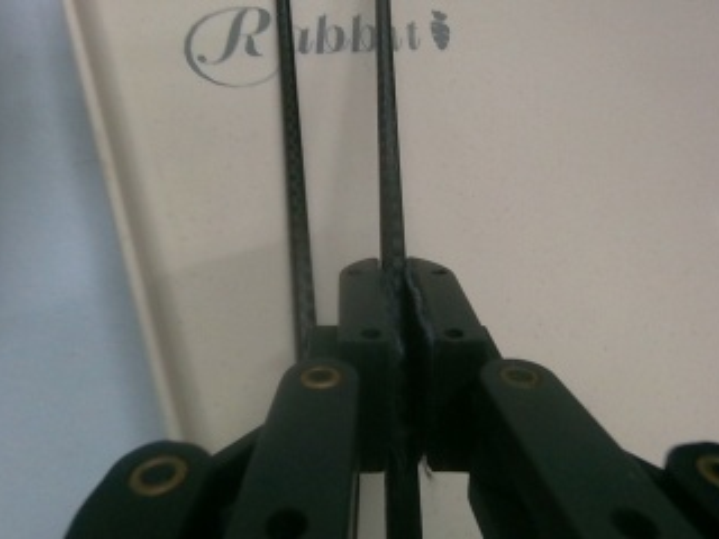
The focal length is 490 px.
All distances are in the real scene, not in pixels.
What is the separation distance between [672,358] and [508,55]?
0.416 feet

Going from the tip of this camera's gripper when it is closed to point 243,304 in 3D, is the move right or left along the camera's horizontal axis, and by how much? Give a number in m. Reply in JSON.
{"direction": "left", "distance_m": 0.036}

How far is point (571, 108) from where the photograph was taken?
0.195 metres

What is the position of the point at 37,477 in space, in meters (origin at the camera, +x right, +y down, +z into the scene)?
(-0.066, 0.043, 0.097)

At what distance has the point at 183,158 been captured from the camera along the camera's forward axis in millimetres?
132

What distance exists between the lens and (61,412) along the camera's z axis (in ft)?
0.337

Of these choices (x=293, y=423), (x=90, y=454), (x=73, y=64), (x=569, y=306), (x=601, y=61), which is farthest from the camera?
(x=601, y=61)

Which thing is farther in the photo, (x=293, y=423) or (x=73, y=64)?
(x=73, y=64)

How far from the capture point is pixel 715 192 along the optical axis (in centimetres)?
20.7

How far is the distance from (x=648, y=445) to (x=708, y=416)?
0.030 meters

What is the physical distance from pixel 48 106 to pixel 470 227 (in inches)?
4.92

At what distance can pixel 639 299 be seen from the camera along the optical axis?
17.0 centimetres

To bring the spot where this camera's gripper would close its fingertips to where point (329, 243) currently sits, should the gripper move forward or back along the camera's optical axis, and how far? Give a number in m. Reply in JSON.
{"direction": "forward", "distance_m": 0.024}

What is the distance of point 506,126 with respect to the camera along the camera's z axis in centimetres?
17.8

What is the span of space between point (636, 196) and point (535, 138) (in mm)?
47

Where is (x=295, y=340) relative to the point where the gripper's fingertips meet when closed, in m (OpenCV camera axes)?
(-0.023, 0.011, 0.010)

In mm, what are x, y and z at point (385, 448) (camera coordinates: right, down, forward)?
(4, 27, 74)

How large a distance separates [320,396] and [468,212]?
0.107m

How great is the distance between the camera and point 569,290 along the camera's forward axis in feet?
0.528

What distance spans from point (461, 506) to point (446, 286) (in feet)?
0.203

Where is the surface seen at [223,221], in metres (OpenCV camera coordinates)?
(-0.036, -0.013, 0.129)

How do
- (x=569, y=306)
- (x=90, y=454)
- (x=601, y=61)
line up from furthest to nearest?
(x=601, y=61) > (x=569, y=306) > (x=90, y=454)

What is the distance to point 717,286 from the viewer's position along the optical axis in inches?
7.34

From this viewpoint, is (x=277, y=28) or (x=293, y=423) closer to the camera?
(x=293, y=423)

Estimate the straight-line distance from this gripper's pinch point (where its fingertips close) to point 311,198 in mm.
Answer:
44

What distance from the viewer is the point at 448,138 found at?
0.167 metres

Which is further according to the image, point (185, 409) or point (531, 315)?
point (531, 315)
